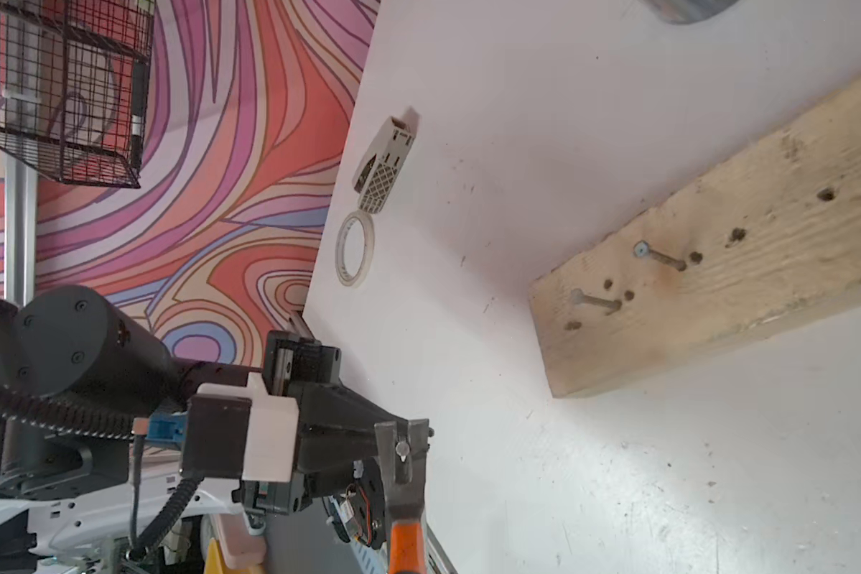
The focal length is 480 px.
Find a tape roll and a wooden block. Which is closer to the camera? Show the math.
Tape roll: pixel (361, 218), depth ≈ 62.1 cm
Wooden block: pixel (821, 223), depth ≈ 21.4 cm
Comparison: 21.4 < 62.1
Closer: wooden block
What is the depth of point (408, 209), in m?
0.56
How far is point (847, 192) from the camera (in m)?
0.21
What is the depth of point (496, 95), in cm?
44.8
